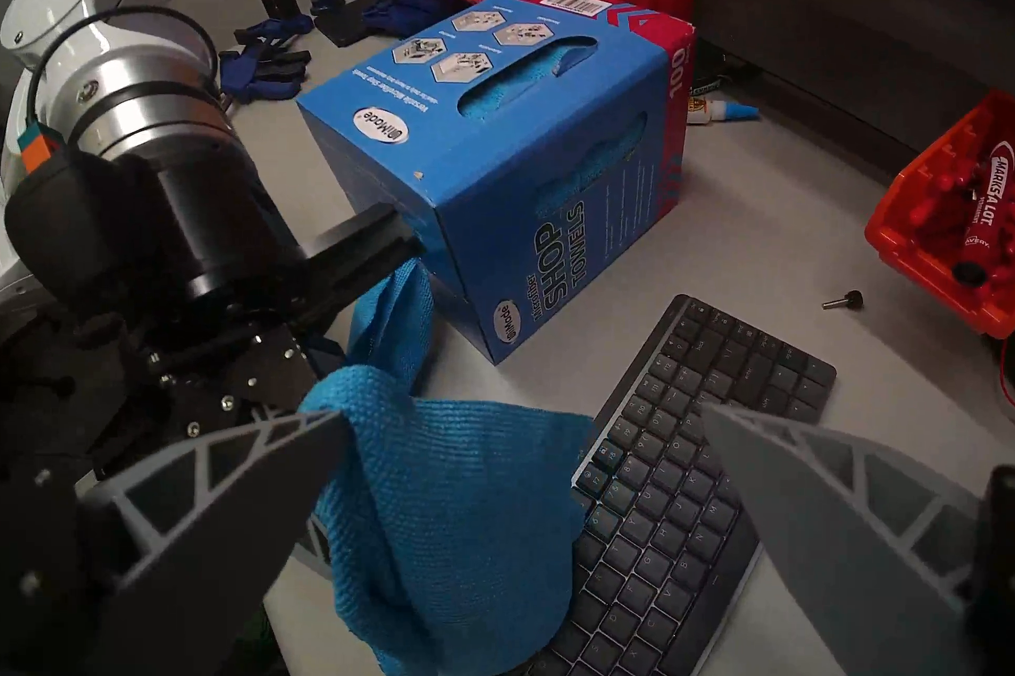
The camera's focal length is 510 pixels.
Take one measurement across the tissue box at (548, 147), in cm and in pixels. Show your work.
Actual size ~ 24.2 cm
Edge pixels: (442, 21), (630, 244)
Size in pixels = sqrt((630 - 442)**2 + (244 - 21)**2) = 292 px
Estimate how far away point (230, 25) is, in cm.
210.3
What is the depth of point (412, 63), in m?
0.37
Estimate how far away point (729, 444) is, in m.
0.10
